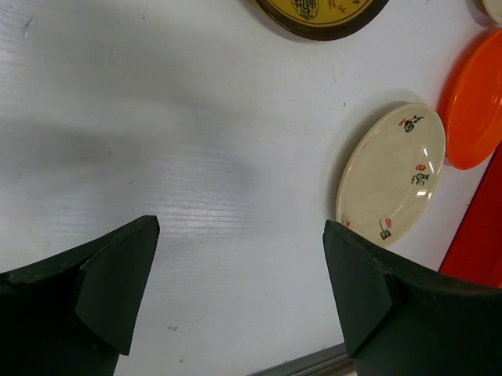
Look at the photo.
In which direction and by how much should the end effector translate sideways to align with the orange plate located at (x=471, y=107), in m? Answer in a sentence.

The left/right displacement of the orange plate located at (x=471, y=107) relative to the tool tip is 0.25 m to the right.

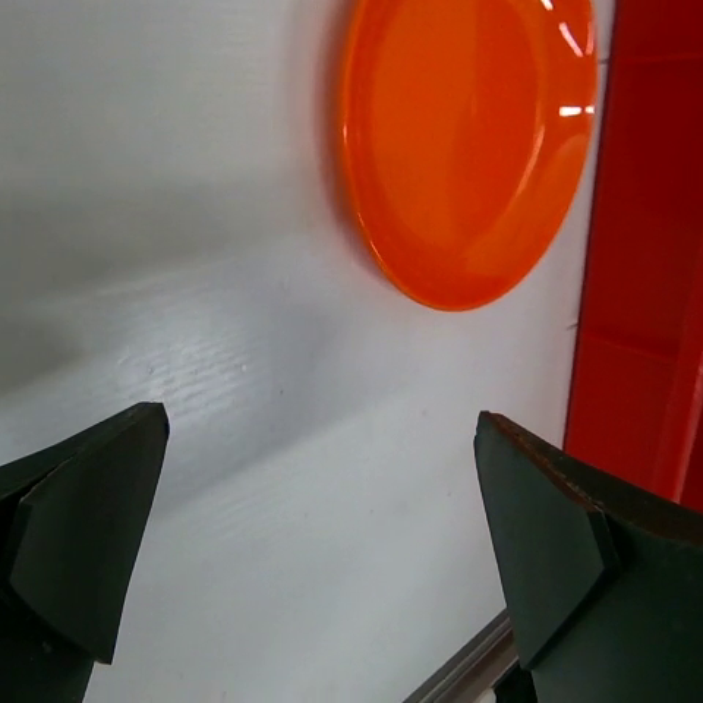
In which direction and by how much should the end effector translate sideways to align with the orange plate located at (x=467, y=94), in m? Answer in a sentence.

The left/right displacement of the orange plate located at (x=467, y=94) relative to the tool tip is 0.06 m to the right.

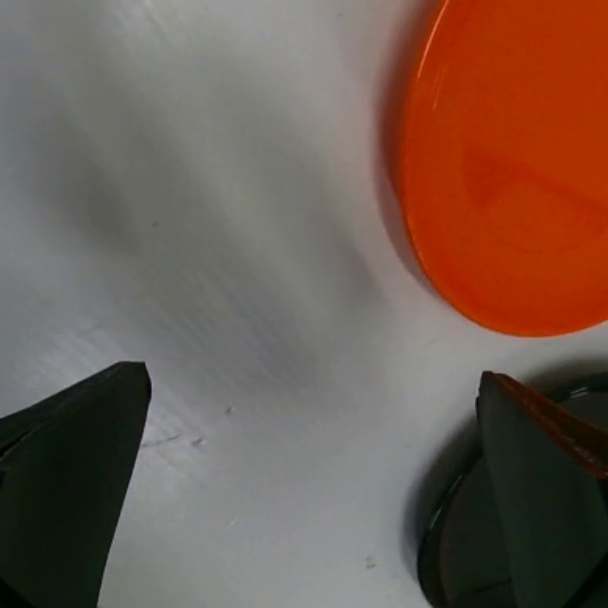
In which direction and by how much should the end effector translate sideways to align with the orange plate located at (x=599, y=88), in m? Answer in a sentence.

The left/right displacement of the orange plate located at (x=599, y=88) relative to the tool tip is 0.09 m to the right.

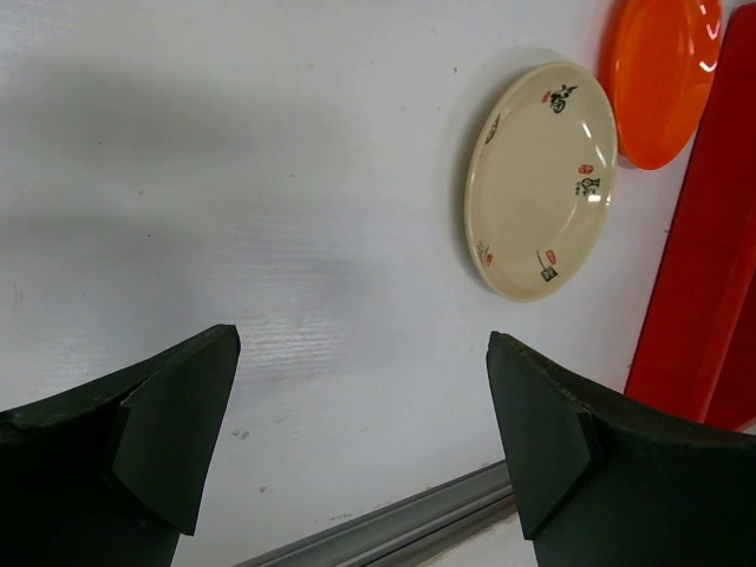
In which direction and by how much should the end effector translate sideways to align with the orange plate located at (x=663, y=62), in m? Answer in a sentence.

The left/right displacement of the orange plate located at (x=663, y=62) relative to the tool tip is 0.22 m to the right.

